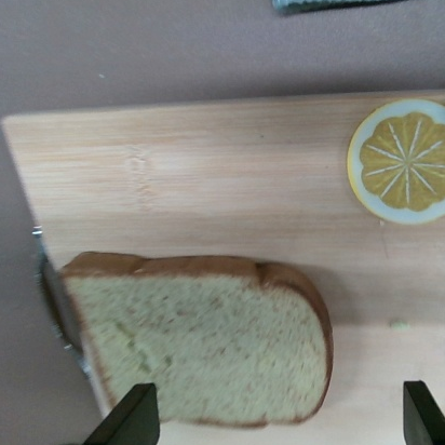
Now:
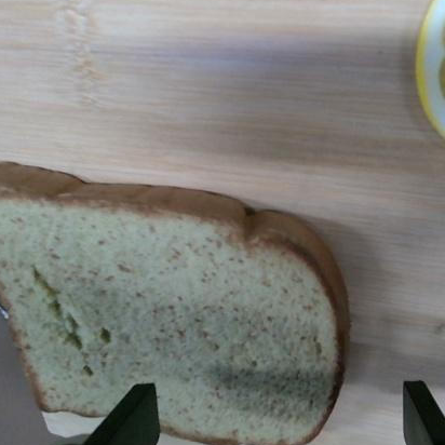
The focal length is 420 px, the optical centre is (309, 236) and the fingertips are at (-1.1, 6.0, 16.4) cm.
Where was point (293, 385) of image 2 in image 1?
[300, 375]
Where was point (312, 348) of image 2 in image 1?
[310, 347]
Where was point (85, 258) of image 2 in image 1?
[154, 310]
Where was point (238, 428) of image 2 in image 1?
[266, 412]
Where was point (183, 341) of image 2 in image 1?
[223, 356]
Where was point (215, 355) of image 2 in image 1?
[246, 363]
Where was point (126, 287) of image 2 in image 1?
[182, 325]
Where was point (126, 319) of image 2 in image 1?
[183, 346]
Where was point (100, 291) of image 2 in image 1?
[164, 330]
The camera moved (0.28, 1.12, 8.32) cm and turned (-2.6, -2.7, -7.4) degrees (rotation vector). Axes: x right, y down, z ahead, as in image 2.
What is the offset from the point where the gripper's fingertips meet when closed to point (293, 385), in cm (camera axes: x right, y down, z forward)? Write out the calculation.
In image 1: (300, 375)
Lens distortion: small
Corrected for the turn = (300, 375) rotated by (2.6, 2.7, 7.4) degrees = (303, 353)
Disparity in y = 353 - 385 = -32 px
Pixels from centre = 353 - 236 = 117 px
Depth = (focal length · move down - pixels from centre · move ahead) / disparity = (420 · 1.12 - 117 · 8.32) / (-32) = (470.4 - 973.44) / (-32) = -503.04 / (-32) = 15.7 cm
Right of the camera = (x - centre x) · depth / focal length = (293 - 309) · 15.7 / 420 = -0.6 cm
Down from the camera = (y - centre y) · depth / focal length = (385 - 236) · 15.7 / 420 = 5.6 cm
Offset = (right, down, depth) - fingertips = (-0.6, 5.6, 15.7) - (-1.1, 6.0, 16.4) = (0.5, -0.4, -0.7) cm
Between the fingers? yes
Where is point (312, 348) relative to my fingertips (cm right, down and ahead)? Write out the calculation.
In image 1: (310, 347)
Lens distortion: small
Corrected for the turn = (310, 347) rotated by (2.6, 2.7, 7.4) degrees = (317, 327)
Disparity in y = 327 - 348 = -21 px
Pixels from centre = 327 - 236 = 91 px
Depth = (focal length · move down - pixels from centre · move ahead) / disparity = (420 · 1.12 - 91 · 8.32) / (-21) = (470.4 - 757.12) / (-21) = -286.72 / (-21) = 13.7 cm
Right of the camera = (x - centre x) · depth / focal length = (312 - 309) · 13.7 / 420 = 0.1 cm
Down from the camera = (y - centre y) · depth / focal length = (348 - 236) · 13.7 / 420 = 3.7 cm
Offset = (right, down, depth) - fingertips = (0.1, 3.7, 13.7) - (-1.1, 6.0, 16.4) = (1.2, -2.3, -2.7) cm
Between the fingers? no
